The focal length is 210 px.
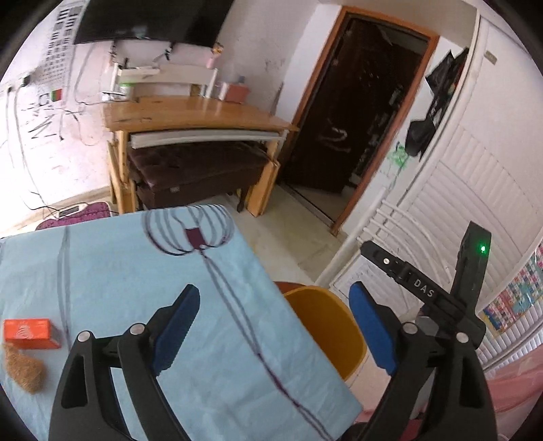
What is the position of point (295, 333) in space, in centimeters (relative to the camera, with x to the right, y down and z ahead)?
(2.8, 12.3, 23.0)

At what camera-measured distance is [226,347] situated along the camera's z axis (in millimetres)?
192

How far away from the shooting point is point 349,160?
85.18 inches

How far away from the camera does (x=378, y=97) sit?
1.662 meters

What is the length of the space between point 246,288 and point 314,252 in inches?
53.46

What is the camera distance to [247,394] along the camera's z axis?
15.9 centimetres

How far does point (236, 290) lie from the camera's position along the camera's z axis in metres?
0.250

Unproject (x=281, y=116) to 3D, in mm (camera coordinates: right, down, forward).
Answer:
(91, -1134, 1832)

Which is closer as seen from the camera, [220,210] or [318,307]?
[220,210]

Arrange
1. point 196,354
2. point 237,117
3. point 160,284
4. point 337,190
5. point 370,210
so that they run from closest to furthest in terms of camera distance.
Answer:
1. point 196,354
2. point 160,284
3. point 370,210
4. point 237,117
5. point 337,190

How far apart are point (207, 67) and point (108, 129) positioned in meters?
1.005

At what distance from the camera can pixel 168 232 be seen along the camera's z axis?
0.899 ft

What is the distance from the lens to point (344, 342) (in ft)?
1.346

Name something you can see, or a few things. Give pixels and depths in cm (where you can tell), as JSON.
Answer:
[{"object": "orange carton", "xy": [30, 334]}, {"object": "bin", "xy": [325, 329], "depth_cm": 46.4}]

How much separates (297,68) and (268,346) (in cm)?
214.3

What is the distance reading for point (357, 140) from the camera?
2005 mm

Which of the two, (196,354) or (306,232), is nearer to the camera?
(196,354)

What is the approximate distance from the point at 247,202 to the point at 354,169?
1.442 m
